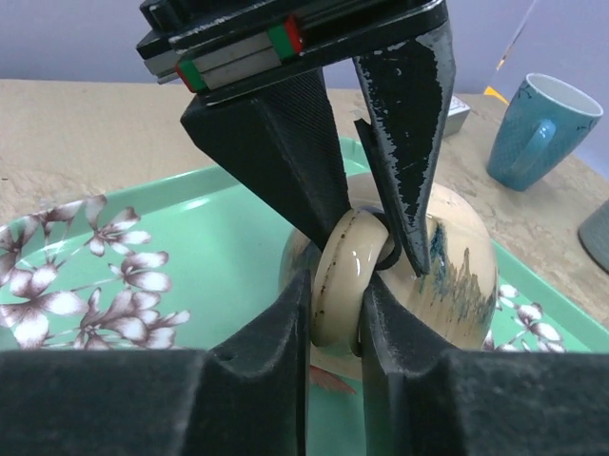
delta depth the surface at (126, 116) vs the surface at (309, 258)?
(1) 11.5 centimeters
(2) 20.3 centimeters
2
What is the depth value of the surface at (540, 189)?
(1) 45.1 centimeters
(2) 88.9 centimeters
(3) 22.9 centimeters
1
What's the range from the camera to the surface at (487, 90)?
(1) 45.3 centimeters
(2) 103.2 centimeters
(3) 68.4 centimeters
3
